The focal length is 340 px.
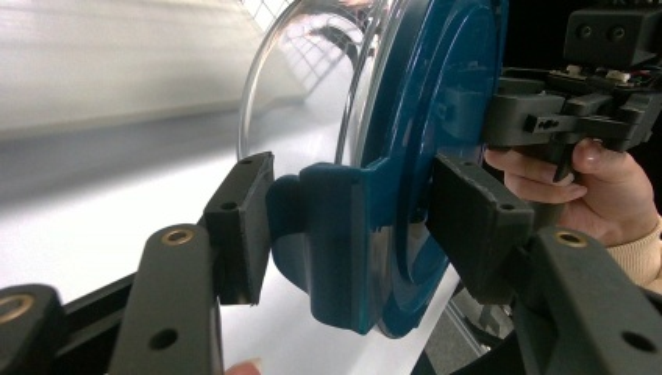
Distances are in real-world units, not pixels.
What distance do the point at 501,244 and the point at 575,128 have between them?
12.4 cm

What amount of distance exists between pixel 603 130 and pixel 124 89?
30.7cm

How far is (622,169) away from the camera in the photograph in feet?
0.693

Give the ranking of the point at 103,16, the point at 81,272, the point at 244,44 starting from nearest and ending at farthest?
1. the point at 81,272
2. the point at 103,16
3. the point at 244,44

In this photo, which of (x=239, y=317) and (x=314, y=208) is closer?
(x=314, y=208)

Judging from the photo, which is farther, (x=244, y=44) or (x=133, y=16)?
(x=244, y=44)

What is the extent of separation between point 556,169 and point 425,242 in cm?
13.6

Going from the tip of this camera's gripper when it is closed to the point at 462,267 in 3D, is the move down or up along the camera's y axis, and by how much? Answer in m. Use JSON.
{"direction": "down", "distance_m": 0.026}

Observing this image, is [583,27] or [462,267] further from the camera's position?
[583,27]

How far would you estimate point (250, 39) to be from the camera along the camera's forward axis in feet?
1.305

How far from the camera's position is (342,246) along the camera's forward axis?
0.094 m

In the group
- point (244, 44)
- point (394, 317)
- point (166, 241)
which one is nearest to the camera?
point (166, 241)

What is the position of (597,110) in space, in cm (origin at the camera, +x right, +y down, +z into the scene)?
(14.2, -4.1, 17.9)

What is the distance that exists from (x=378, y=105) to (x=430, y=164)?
0.031 m

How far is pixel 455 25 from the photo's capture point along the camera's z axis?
0.102 meters

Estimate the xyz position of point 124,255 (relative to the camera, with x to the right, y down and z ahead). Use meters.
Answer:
(-0.128, 0.042, 0.209)

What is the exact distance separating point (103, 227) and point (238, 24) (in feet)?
0.955

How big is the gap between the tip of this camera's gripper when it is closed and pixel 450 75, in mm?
49

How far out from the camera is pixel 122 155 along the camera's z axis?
0.243 metres

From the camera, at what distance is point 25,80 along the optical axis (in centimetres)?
21.5

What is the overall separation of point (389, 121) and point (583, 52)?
0.207 metres

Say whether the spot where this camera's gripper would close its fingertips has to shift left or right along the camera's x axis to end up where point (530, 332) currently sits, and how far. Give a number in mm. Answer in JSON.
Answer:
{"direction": "right", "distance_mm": 37}

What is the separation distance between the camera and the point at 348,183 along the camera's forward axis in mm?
87

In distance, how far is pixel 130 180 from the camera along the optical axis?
0.236 m

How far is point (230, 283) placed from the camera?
0.082m

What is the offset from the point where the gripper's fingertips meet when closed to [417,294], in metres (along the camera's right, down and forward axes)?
(0.032, 0.050, 0.037)

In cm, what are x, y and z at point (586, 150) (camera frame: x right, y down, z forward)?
(14.7, -2.1, 19.3)
